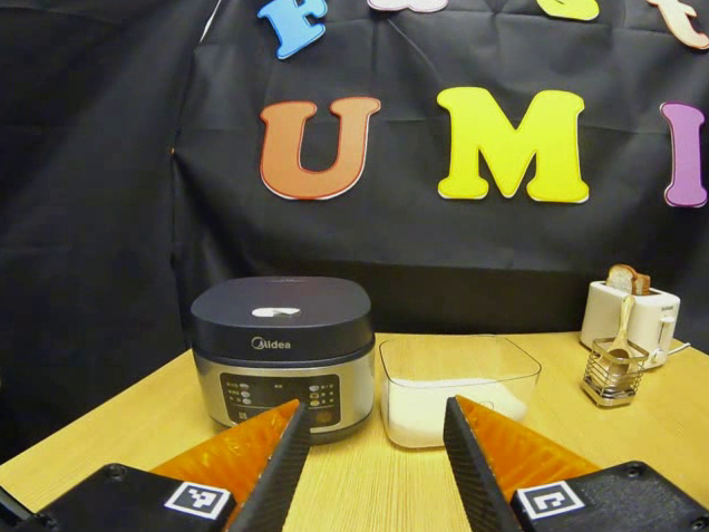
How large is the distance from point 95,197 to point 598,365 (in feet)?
3.731

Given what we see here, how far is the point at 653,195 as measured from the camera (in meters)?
0.543

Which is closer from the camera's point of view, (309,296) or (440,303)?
(309,296)

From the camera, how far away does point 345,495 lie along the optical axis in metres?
0.269

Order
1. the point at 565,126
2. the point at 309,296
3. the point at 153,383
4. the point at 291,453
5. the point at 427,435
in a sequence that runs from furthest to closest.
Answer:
the point at 565,126
the point at 153,383
the point at 309,296
the point at 427,435
the point at 291,453

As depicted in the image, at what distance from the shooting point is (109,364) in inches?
30.03

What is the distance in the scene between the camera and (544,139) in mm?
623

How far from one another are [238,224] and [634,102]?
1.023 metres

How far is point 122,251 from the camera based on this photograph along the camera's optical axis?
2.607 feet

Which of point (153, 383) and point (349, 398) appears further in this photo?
point (153, 383)

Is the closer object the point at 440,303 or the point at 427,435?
the point at 427,435

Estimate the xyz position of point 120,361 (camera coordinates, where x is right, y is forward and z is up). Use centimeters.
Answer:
(-65.4, 79.1, -30.4)

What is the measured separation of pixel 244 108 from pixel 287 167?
26.4cm

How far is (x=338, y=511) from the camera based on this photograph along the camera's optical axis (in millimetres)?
244

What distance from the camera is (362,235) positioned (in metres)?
0.788

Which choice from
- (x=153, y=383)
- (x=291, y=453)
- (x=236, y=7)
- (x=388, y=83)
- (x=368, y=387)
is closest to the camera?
(x=291, y=453)

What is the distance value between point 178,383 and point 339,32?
39.28 inches

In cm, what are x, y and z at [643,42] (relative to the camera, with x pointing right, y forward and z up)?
(68.2, 45.6, 61.4)

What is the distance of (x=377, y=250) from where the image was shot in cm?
78.3

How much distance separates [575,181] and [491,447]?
0.720m

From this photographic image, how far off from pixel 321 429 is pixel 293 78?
0.918m

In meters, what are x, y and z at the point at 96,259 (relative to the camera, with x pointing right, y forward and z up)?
(-0.674, 0.738, 0.012)

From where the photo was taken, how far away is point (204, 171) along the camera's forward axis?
863 mm
